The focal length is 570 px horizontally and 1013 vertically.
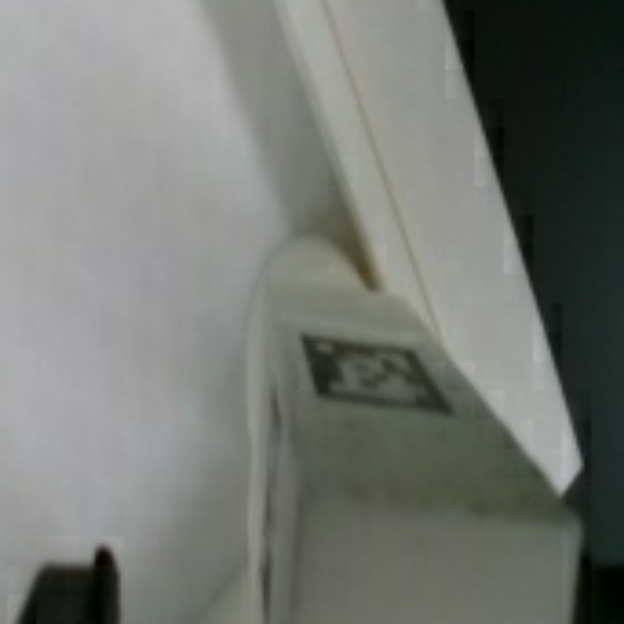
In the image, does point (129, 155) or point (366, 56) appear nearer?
point (366, 56)

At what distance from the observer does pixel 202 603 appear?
6.14 inches

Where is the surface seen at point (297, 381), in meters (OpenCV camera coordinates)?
(-0.002, 0.006, 0.086)

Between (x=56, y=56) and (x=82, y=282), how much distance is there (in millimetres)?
30

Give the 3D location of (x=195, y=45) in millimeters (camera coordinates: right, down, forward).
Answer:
(-28, -36, 136)

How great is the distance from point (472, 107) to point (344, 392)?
0.057 metres

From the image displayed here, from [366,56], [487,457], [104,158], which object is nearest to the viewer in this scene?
[487,457]

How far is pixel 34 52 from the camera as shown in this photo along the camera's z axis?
132 millimetres

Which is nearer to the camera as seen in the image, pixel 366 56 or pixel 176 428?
pixel 366 56

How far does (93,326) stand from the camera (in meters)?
0.142

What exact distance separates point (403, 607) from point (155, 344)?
0.096 m

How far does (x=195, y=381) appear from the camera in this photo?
148mm

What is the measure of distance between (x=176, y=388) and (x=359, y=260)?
5.0 cm

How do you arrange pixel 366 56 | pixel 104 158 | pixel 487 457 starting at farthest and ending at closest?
pixel 104 158 > pixel 366 56 > pixel 487 457

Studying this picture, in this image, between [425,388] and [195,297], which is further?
[195,297]

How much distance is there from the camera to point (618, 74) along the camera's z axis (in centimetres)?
15.4

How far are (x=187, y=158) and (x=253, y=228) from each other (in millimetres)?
19

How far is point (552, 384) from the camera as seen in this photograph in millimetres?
134

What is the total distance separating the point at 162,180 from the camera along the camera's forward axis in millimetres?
140

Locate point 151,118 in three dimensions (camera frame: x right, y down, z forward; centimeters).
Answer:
(-3.8, -2.6, 13.7)

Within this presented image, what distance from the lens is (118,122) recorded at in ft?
0.447

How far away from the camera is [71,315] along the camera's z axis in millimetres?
141

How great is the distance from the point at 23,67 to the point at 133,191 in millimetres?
28
